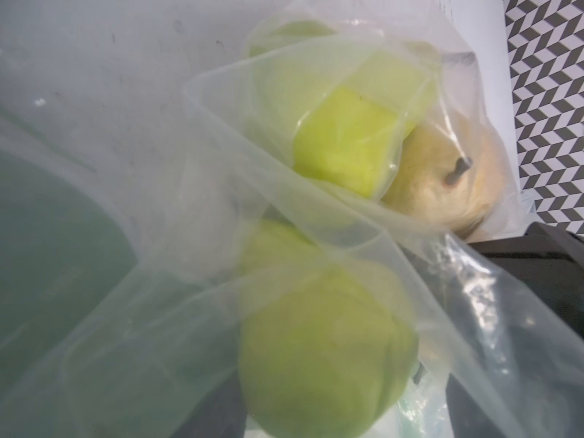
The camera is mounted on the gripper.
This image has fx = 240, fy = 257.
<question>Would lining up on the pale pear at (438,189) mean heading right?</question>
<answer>Yes</answer>
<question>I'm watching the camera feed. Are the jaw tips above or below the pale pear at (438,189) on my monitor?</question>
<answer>Below</answer>
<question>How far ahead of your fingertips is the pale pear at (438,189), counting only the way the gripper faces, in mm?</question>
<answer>40 mm</answer>
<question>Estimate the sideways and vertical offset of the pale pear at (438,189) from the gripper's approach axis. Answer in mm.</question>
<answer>48 mm right; 54 mm up</answer>
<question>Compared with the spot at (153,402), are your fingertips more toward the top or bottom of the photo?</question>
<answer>Top</answer>
